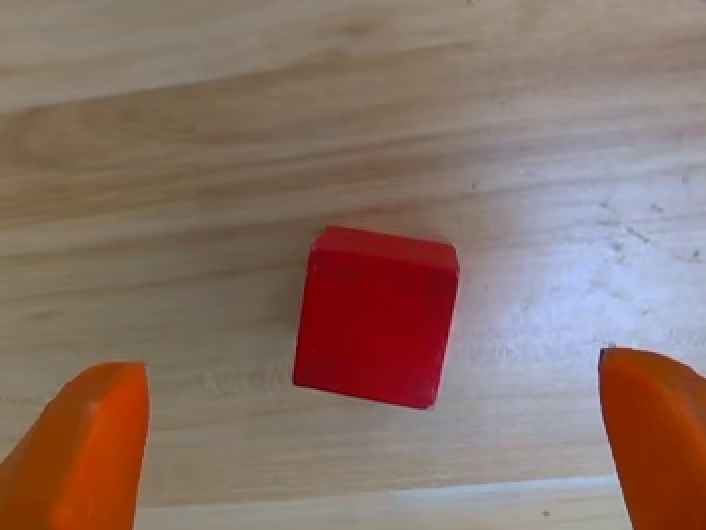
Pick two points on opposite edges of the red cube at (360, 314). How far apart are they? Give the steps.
True size ≈ 3.9 cm
Edges: (302, 305), (448, 328)
Size in the image = √((448 - 302)² + (328 - 305)²) = 148 px
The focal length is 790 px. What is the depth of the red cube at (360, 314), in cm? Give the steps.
Distance = focal length × true size / size in the image = 790 × 3.9 / 148 = 20.8 cm
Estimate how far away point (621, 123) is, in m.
0.228
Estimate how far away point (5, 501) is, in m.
0.100
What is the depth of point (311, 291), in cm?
20.5
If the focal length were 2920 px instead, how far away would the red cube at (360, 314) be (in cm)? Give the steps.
Distance = focal length × true size / size in the image = 2920 × 3.9 / 148 = 76.9 cm
